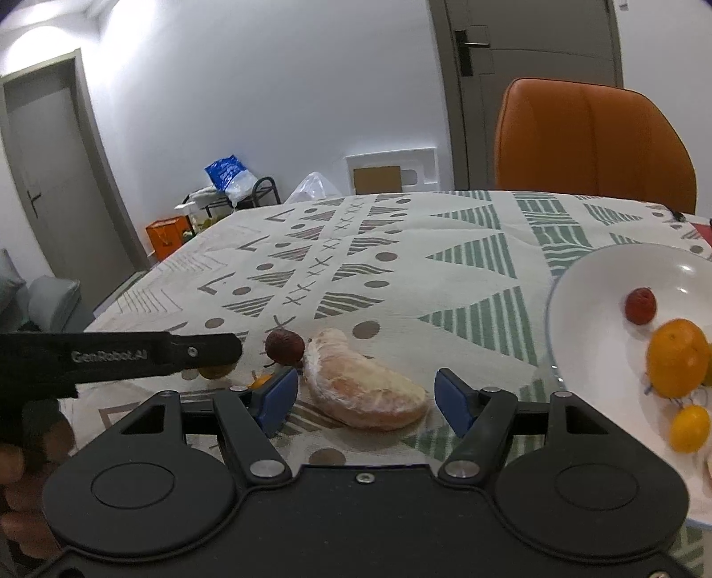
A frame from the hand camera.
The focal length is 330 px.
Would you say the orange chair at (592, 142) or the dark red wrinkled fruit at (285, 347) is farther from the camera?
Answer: Between the orange chair at (592, 142) and the dark red wrinkled fruit at (285, 347), the one lying at greater depth is the orange chair.
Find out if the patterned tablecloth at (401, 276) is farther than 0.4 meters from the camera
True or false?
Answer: False.
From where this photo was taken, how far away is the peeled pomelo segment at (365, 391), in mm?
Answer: Looking through the camera, the peeled pomelo segment at (365, 391) is about 161 millimeters away.
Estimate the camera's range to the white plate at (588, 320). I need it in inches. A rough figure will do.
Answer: In camera coordinates, the white plate at (588, 320) has a depth of 6 inches.
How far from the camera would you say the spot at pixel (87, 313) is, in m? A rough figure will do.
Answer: From the lens, the spot at pixel (87, 313) is about 1.18 meters away.
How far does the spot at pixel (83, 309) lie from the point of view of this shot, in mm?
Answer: From the viewpoint of this photo, the spot at pixel (83, 309) is 1152 millimeters away.
